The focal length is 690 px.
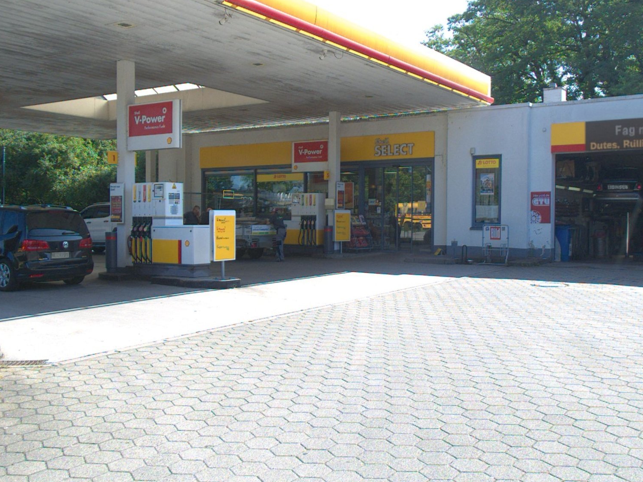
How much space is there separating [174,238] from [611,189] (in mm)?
14105

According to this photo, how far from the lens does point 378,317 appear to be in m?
10.3

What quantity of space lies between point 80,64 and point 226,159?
11.4 meters

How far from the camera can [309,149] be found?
23.7 m

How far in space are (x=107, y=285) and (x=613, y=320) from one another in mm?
9727

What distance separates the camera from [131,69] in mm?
15932

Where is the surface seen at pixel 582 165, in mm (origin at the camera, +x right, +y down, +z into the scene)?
(8222, -2267, 21584)

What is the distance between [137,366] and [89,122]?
20551 millimetres

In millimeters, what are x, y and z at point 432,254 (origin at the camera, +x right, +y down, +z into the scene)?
(3516, 405, 21847)

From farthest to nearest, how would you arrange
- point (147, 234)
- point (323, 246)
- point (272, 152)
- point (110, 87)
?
point (272, 152)
point (323, 246)
point (110, 87)
point (147, 234)

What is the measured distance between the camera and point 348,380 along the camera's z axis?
263 inches

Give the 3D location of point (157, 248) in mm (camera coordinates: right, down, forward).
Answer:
(-3580, 157, 15201)

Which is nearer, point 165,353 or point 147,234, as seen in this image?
point 165,353

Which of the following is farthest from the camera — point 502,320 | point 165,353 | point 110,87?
point 110,87

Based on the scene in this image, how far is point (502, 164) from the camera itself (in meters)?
20.9

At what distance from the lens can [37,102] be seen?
21.5m

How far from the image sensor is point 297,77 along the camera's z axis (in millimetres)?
17453

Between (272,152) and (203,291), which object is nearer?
(203,291)

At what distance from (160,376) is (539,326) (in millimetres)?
5229

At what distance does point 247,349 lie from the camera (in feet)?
26.6

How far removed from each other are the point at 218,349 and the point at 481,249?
14.5 meters

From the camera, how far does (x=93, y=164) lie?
37.9 meters

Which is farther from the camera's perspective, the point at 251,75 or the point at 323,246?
the point at 323,246
